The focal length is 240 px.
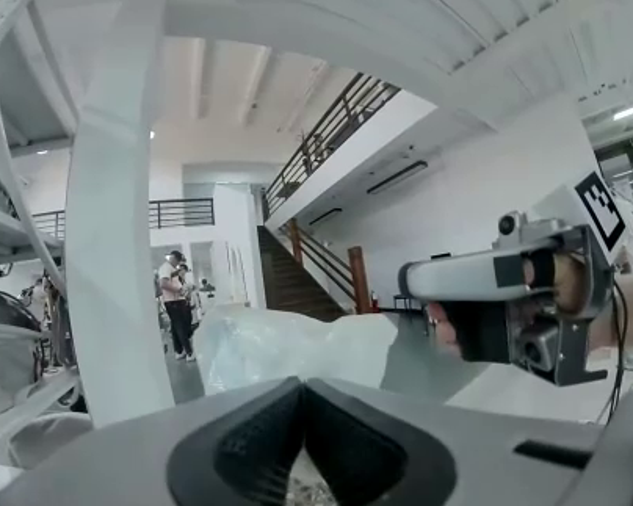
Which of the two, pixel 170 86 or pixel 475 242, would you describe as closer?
pixel 475 242

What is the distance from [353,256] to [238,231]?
5.329 feet

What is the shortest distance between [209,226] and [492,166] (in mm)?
5951

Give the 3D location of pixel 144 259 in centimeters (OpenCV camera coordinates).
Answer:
(-54.4, 1.4, 64.6)

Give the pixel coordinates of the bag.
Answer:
[271,346]

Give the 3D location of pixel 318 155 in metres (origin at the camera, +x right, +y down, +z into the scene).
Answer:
(0.058, -1.891, 4.440)

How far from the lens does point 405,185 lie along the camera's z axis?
3.85 meters

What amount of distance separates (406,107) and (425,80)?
659 mm

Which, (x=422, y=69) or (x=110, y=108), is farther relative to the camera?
(x=422, y=69)

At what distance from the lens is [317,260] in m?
4.50

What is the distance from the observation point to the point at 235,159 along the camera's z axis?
6123 mm

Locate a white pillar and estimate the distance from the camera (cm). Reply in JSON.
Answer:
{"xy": [116, 213], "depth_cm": 53.2}

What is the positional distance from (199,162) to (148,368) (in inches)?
253.03

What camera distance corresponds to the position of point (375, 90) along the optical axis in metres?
3.14

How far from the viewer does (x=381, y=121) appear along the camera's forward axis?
2.61 meters

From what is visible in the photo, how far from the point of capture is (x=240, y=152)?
6.19m

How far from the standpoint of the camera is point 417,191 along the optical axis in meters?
3.67

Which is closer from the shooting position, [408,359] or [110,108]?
[110,108]

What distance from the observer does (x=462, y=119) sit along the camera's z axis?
245.6 centimetres
